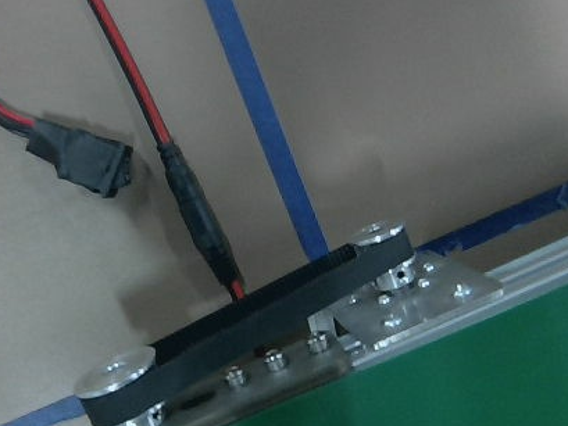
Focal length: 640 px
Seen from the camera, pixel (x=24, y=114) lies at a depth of 23.9 centimeters.
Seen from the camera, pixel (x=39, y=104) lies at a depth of 23.9 centimeters.
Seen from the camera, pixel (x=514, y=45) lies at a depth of 27.2 centimeters.
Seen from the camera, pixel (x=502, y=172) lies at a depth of 27.7 centimeters.
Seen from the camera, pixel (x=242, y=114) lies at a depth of 25.4 centimeters.
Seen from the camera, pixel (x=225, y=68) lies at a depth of 25.1 centimeters.
